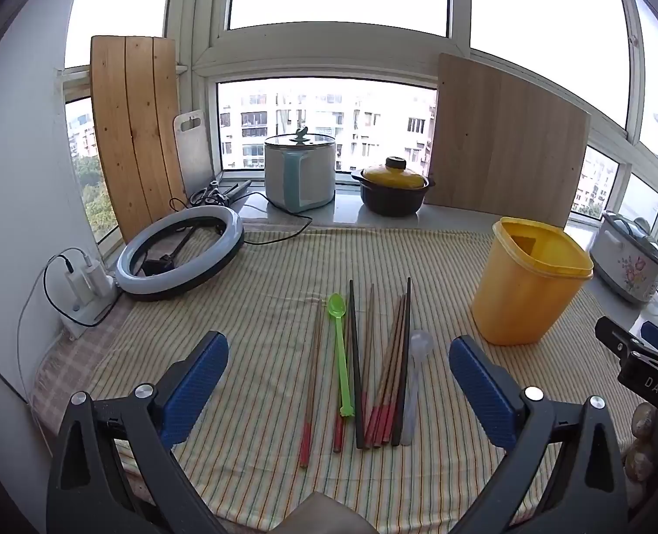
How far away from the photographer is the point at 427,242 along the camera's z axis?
50.1 centimetres

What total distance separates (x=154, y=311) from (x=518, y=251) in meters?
0.464

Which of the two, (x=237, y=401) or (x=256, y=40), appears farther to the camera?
(x=256, y=40)

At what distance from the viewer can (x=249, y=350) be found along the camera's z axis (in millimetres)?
294

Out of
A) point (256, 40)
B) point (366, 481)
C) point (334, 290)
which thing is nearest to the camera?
point (366, 481)

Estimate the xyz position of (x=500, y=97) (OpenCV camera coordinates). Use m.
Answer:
(0.437, -0.434, 0.481)

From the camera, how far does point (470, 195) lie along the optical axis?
0.642m

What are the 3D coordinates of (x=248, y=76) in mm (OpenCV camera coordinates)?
(-222, -510, 566)

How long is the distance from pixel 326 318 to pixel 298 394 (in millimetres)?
113

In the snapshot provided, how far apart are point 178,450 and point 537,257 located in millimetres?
512

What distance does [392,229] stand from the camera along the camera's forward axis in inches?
20.60

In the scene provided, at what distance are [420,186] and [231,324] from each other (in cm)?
47.9

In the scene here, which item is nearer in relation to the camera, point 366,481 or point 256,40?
point 366,481

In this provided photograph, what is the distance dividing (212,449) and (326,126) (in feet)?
2.470

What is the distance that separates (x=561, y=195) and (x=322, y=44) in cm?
83.3

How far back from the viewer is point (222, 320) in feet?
1.081

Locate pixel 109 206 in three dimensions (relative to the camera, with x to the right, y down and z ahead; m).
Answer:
(-0.421, -0.111, 0.375)

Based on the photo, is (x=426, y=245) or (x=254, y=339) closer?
(x=254, y=339)

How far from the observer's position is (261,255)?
446 mm

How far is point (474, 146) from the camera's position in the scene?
569 mm

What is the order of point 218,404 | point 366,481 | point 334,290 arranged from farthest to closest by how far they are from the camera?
point 334,290 > point 218,404 > point 366,481

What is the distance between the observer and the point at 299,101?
0.637 m

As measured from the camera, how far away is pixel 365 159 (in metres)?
0.728
